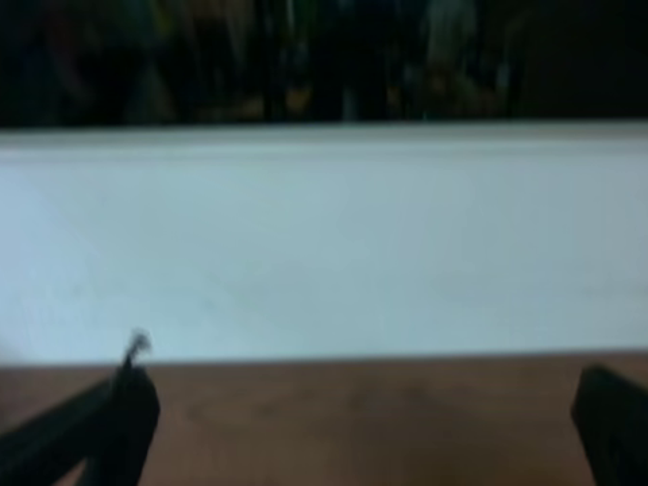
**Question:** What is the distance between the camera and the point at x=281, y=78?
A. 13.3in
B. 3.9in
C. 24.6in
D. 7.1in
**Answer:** C

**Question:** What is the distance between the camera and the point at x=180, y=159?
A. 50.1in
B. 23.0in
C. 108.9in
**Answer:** B

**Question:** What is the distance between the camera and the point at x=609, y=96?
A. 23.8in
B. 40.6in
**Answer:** A

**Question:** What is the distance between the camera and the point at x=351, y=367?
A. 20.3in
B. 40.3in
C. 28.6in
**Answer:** C

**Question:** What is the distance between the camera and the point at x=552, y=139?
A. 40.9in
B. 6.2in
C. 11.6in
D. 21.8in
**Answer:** D

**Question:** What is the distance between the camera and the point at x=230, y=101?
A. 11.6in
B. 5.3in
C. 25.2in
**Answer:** C

